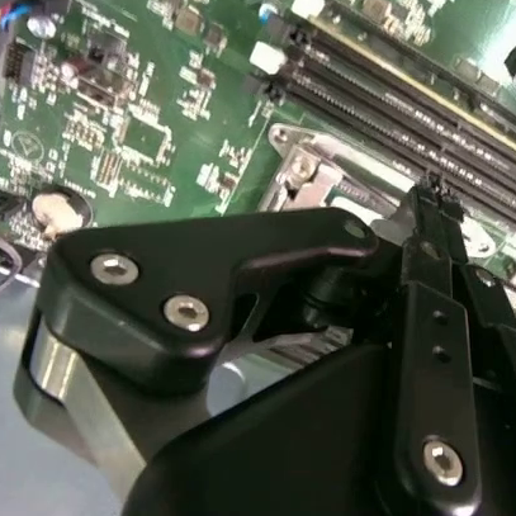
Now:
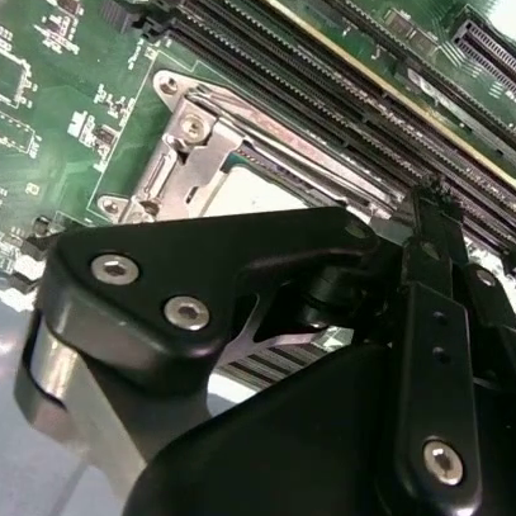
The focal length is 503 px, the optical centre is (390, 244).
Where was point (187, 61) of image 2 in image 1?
[295, 116]
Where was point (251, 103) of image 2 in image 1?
[349, 144]
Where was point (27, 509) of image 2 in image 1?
hidden
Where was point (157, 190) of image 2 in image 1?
hidden
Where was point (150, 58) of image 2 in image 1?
[266, 116]
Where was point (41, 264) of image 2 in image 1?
hidden
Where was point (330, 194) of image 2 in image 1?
hidden
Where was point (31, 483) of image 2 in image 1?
hidden
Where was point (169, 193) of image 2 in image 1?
hidden
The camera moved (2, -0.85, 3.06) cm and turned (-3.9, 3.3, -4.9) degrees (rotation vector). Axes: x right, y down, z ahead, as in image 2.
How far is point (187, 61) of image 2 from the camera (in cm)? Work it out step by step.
In image 1: (295, 116)
Lens distortion: small
Without the rotation = (295, 116) rotated by (3.9, -3.3, 4.9) degrees = (276, 68)
Shift in x = 276 − 187 = 89 px
Pixels from centre = 276 − 390 = -114 px
Depth = (focal length × move right − pixels from centre × move ahead) / shift = (503 × 2 − (-114) × 3.06) / 89 = (1006 − (-348.84)) / 89 = 1354.84 / 89 = 15.2 cm
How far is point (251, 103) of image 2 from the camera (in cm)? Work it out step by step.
In image 1: (349, 144)
Lens distortion: small
Without the rotation = (349, 144) rotated by (3.9, -3.3, 4.9) degrees = (329, 103)
Shift in x = 329 − 251 = 78 px
Pixels from centre = 329 − 390 = -61 px
Depth = (focal length × move right − pixels from centre × move ahead) / shift = (503 × 2 − (-61) × 3.06) / 78 = (1006 − (-186.66)) / 78 = 1192.66 / 78 = 15.3 cm
